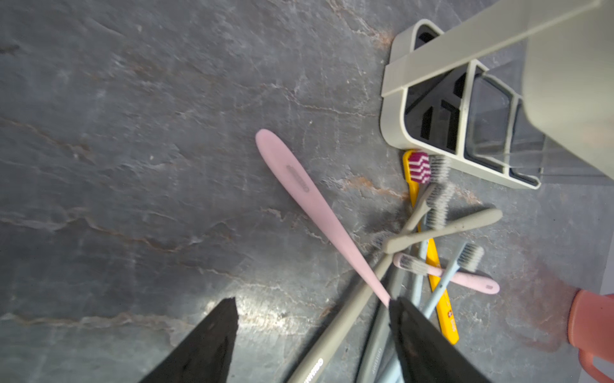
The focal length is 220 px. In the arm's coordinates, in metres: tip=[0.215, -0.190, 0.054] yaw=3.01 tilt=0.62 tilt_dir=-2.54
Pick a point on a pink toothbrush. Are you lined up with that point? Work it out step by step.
Pink toothbrush: pixel (299, 189)
Spot straight below the gripper: (278, 273)
Error right in the picture ≈ 0.012 m
Error up in the picture ≈ 0.048 m
Picture right, in the arm's axes = (cos(yaw), sin(yaw)) = (cos(3.01), sin(3.01)) = (-0.991, 0.131)
Picture up, in the arm's axes = (-sin(yaw), cos(yaw)) = (-0.131, -0.991)
Move = error right × picture right + error up × picture up = 0.012 × (-0.991, 0.131) + 0.048 × (-0.131, -0.991) = (-0.018, -0.046) m
Target = tip + move = (0.215, -0.190) + (-0.018, -0.046) = (0.197, -0.236) m
Length of the move = √((-0.018)² + (-0.046)²) = 0.049 m
Lined up (within 0.02 m)? 0.049 ≥ 0.02, so no
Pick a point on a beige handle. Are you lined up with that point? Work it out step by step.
Beige handle: pixel (341, 326)
Spot straight below the gripper: (278, 273)
Error right in the picture ≈ 0.040 m
Error up in the picture ≈ -0.039 m
Picture right, in the arm's axes = (cos(yaw), sin(yaw)) = (cos(3.01), sin(3.01)) = (-0.991, 0.131)
Picture up, in the arm's axes = (-sin(yaw), cos(yaw)) = (-0.131, -0.991)
Move = error right × picture right + error up × picture up = 0.040 × (-0.991, 0.131) + (-0.039) × (-0.131, -0.991) = (-0.035, 0.044) m
Target = tip + move = (0.215, -0.190) + (-0.035, 0.044) = (0.180, -0.146) m
Length of the move = √((-0.035)² + 0.044²) = 0.056 m
Lined up (within 0.02 m)? 0.056 ≥ 0.02, so no
